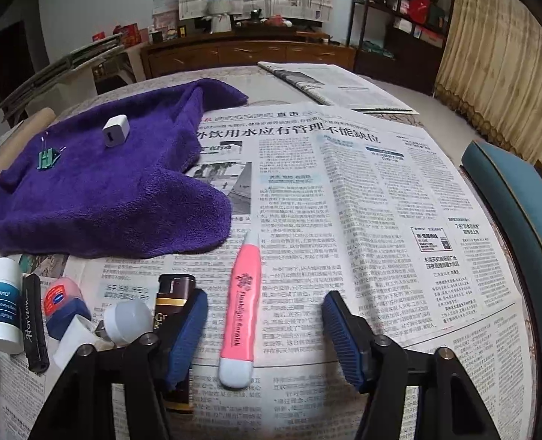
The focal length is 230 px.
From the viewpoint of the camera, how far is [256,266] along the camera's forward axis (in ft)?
0.41

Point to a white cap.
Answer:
[128,321]

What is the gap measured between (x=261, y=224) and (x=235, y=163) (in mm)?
68

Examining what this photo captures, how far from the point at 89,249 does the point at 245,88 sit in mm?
310

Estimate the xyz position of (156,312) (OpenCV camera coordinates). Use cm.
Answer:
(-6.0, 4.8, 10.4)

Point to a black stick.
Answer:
(34,321)

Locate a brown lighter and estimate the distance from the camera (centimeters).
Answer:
(173, 302), 10.7 centimeters

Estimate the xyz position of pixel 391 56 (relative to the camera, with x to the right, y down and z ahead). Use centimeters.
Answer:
(115.8, -159.9, 158.6)

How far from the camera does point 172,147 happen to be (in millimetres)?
152

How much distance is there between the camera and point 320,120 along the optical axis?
0.760 ft

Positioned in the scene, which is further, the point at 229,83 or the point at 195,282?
the point at 229,83

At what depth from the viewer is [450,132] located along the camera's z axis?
1.31 meters

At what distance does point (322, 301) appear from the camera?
0.12m

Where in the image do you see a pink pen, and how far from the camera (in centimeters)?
(242, 317), 10.5 centimeters

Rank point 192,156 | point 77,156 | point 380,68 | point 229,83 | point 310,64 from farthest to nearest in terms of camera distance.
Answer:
1. point 380,68
2. point 310,64
3. point 229,83
4. point 77,156
5. point 192,156

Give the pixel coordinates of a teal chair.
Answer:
(516, 205)

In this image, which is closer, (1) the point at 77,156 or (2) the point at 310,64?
(1) the point at 77,156

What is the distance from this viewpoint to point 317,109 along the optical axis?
25.0cm

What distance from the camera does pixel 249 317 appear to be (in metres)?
0.11

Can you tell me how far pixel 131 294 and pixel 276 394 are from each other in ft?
0.33

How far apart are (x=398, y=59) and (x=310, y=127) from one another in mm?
2355

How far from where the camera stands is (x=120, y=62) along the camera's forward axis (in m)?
1.32
